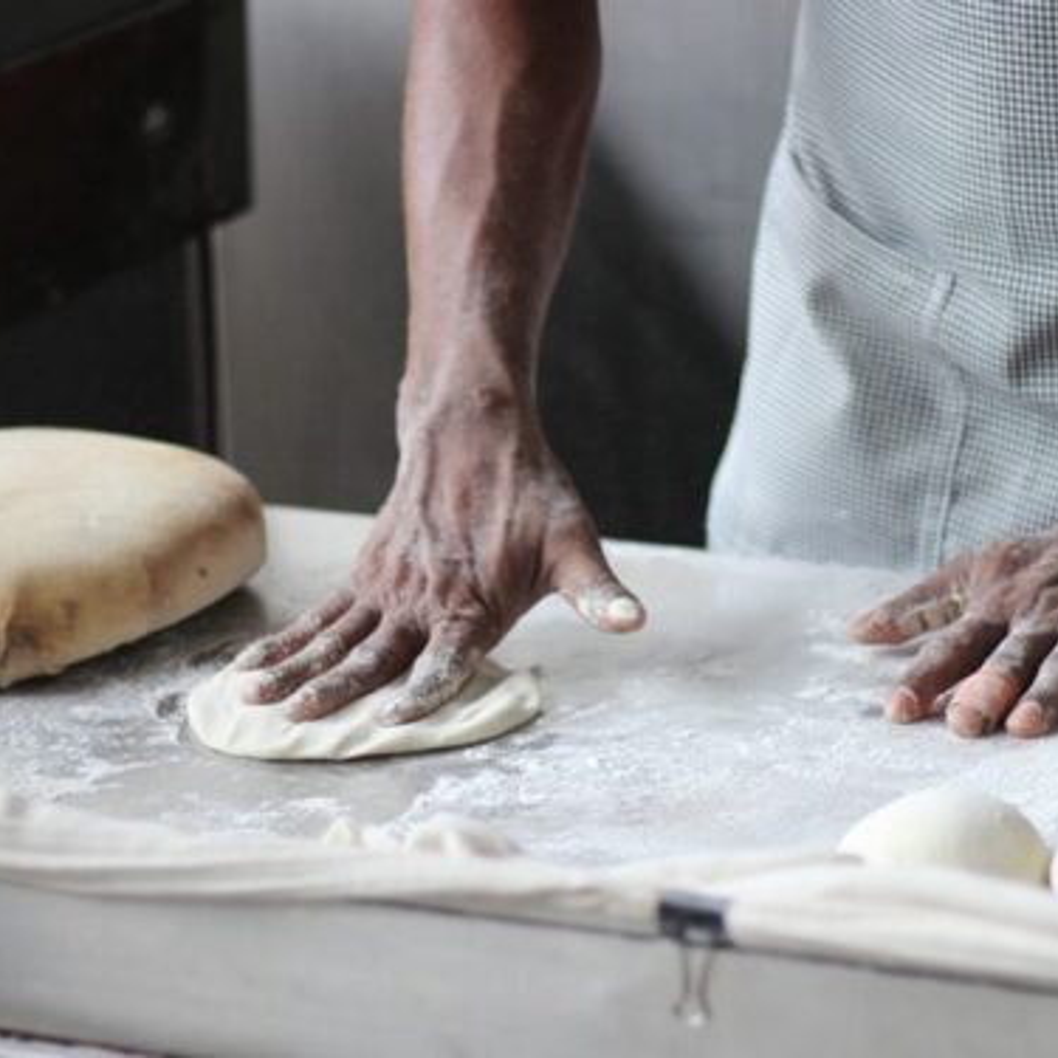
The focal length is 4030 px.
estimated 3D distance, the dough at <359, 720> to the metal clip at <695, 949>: 0.38 m
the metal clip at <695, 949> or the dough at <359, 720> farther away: The dough
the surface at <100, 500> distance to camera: 2.01 m
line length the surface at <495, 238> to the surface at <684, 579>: 0.21 m
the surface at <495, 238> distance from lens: 2.11 m
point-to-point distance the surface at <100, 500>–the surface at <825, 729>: 0.40 m
